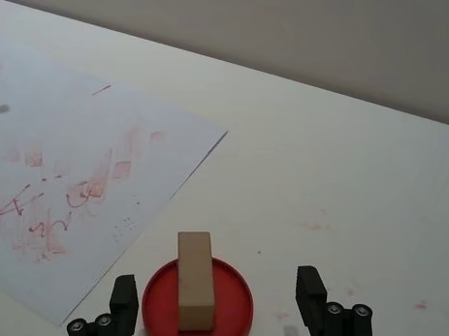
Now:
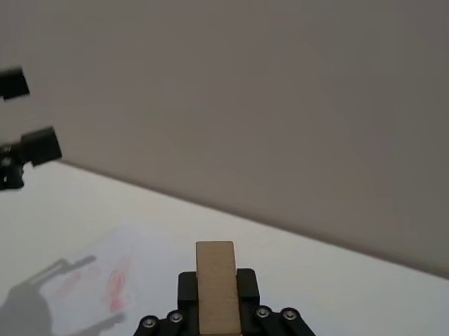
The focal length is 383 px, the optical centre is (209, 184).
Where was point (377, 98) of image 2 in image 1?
out of view
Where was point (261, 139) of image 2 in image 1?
out of view
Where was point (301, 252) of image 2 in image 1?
[188, 59]
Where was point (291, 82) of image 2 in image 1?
out of view
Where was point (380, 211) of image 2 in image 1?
[260, 14]
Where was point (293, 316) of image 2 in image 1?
on the gripper
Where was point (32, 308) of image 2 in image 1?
out of view
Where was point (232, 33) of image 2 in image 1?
out of view
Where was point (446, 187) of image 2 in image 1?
out of view
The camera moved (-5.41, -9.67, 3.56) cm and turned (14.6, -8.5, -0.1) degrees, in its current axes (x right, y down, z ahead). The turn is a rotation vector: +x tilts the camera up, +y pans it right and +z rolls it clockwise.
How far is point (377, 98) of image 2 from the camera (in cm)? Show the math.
In image 1: out of view, so can't triangulate
Estimated depth ≈ 30.6 cm
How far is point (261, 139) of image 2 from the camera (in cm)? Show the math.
In image 1: out of view, so can't triangulate
Estimated depth ≈ 38.3 cm
